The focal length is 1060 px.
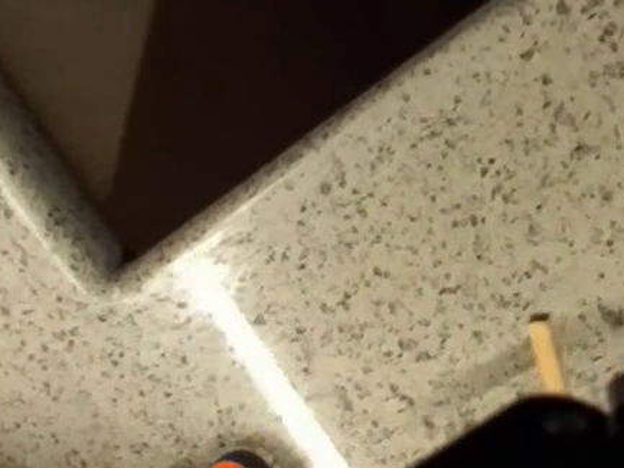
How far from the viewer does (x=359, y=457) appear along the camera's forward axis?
462 millimetres

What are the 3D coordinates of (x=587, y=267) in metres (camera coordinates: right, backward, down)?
(0.102, -0.385, 0.012)

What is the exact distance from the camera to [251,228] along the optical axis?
0.45 metres

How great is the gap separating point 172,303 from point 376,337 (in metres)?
0.10

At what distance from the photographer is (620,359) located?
38.9 centimetres

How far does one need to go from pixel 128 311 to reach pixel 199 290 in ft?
0.13

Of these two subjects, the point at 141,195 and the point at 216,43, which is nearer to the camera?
the point at 141,195

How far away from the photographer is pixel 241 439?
49.0 cm

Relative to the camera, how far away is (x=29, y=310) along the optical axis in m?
0.53

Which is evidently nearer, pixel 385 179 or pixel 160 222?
pixel 385 179

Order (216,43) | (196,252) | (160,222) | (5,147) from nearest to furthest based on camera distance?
(196,252), (5,147), (160,222), (216,43)

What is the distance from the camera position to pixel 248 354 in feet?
1.56

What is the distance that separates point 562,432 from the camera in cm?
11.5

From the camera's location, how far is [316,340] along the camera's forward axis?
45.5 centimetres

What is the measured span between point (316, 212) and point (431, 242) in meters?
0.05

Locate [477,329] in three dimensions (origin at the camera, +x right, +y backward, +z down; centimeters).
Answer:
(6.5, -41.5, 3.8)

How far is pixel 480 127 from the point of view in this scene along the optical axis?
39.0cm

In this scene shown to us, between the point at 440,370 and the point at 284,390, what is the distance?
0.08 metres

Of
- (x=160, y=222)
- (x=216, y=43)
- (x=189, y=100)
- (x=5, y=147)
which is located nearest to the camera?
(x=5, y=147)

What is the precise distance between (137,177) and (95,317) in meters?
0.10

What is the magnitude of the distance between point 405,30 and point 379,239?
52.2cm

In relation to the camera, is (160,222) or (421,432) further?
(160,222)

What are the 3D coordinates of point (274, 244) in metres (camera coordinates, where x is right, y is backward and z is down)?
(-0.014, -0.451, 0.004)
